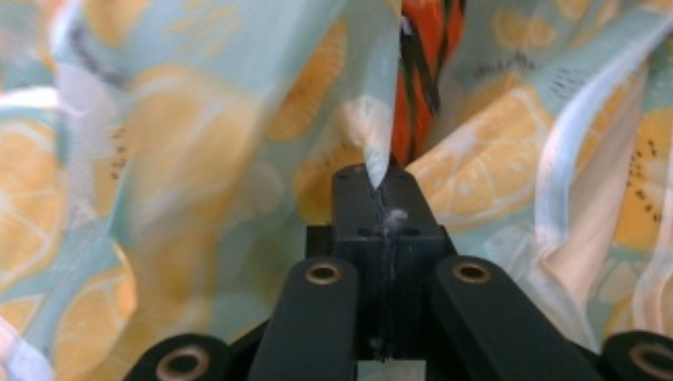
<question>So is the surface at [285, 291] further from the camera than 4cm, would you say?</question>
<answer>Yes.</answer>
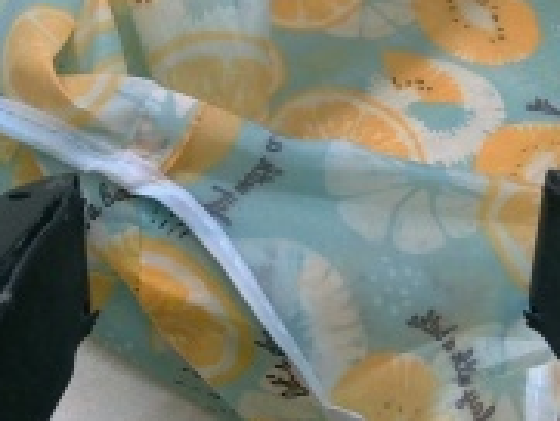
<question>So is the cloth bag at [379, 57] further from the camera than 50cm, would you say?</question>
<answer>No.</answer>
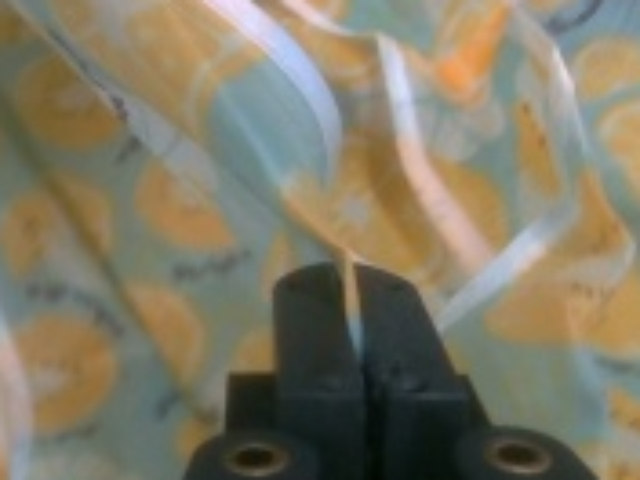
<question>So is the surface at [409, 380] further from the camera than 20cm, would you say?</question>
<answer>No.</answer>
